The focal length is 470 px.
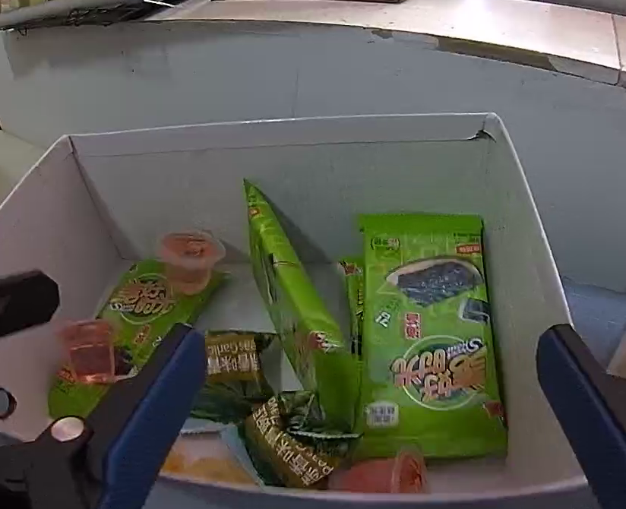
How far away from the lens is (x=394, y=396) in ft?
0.742

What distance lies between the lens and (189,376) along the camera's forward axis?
103 millimetres

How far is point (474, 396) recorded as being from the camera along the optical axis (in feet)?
0.720

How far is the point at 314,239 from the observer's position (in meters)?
0.317

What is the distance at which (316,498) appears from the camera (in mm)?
115

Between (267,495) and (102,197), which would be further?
(102,197)

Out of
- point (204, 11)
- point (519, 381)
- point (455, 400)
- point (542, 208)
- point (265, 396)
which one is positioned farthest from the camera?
point (204, 11)

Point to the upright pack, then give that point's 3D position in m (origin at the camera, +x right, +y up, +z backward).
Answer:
[428,332], at (0.061, -0.043, -0.244)

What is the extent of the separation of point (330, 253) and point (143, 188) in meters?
0.136

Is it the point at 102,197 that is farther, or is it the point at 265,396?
the point at 102,197

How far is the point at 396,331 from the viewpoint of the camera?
0.247 metres

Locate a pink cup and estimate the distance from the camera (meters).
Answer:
(379, 475), 0.194 meters

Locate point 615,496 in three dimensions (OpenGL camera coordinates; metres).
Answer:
(0.052, -0.046, -0.063)

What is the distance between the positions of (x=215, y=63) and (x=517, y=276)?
37.7 centimetres

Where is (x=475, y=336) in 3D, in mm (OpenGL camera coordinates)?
(85, -46, -237)

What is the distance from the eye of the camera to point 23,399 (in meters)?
0.245

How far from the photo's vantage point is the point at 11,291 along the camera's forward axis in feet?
0.427

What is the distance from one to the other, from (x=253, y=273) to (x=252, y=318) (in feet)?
0.114

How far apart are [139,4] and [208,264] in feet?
1.112
